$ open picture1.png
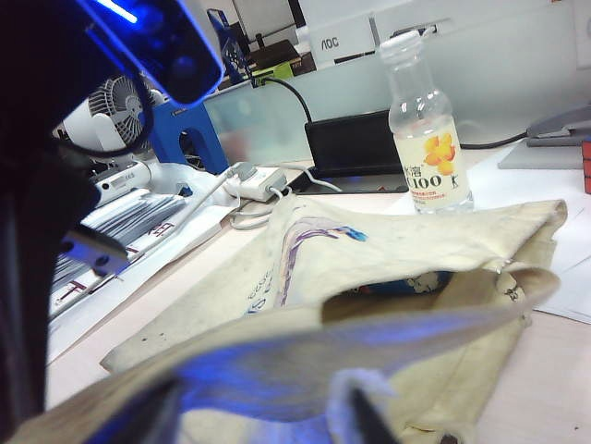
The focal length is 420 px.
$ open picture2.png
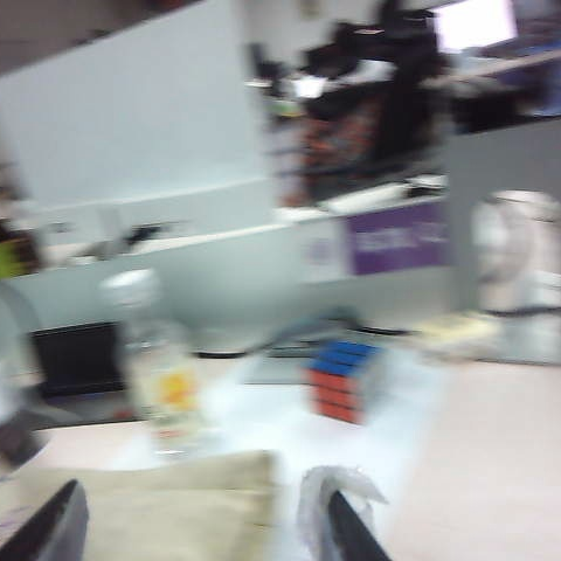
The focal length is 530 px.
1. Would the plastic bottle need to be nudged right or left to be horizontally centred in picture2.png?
right
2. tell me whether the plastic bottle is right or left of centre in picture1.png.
right
